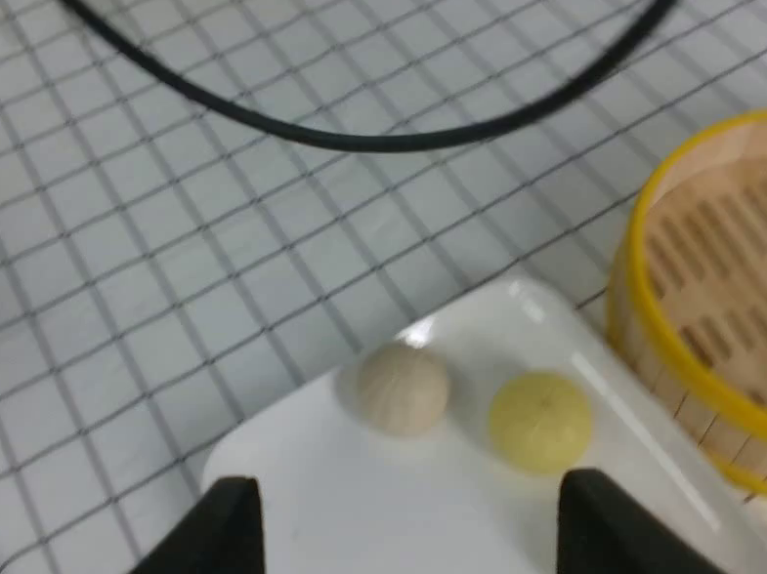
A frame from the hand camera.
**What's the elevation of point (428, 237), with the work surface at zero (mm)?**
0 mm

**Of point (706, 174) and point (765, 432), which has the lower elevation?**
Point (706, 174)

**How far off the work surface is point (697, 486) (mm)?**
16 mm

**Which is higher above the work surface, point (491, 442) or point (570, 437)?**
Point (570, 437)

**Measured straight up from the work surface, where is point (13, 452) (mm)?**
0 mm

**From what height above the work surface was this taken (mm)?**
465 mm

